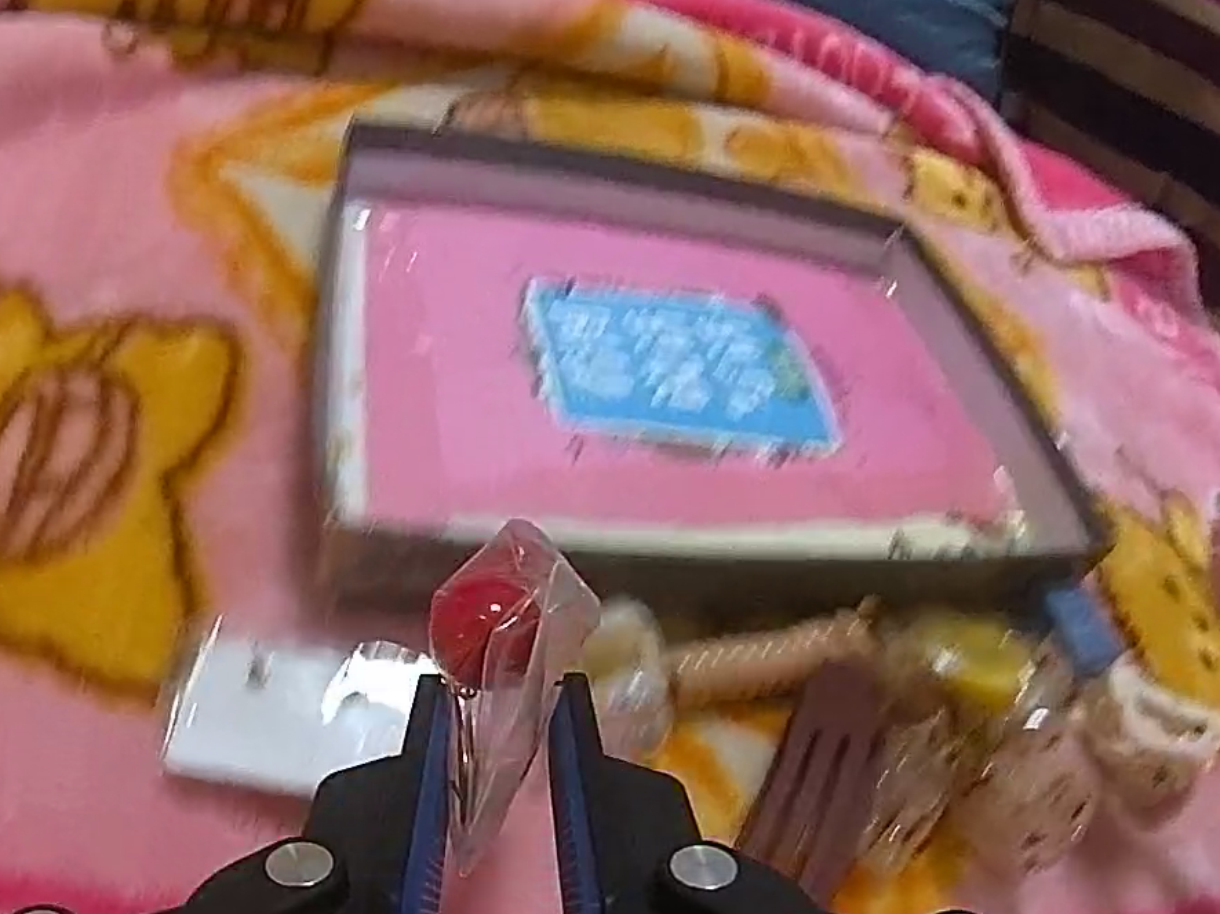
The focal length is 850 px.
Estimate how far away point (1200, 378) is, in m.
0.47
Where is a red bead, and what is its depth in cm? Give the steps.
Location: (485, 621)
Opposite edges: (485, 572), (485, 687)
Size in the image = 687 − 572 = 115 px
Real size ≈ 1.6 cm
Distance = focal length × real size ÷ size in the image = 850 × 1.6 ÷ 115 = 11.8 cm
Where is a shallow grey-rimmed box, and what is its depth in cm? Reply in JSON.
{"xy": [371, 564], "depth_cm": 22.4}
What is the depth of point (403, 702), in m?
0.21
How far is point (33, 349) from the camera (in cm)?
27.9
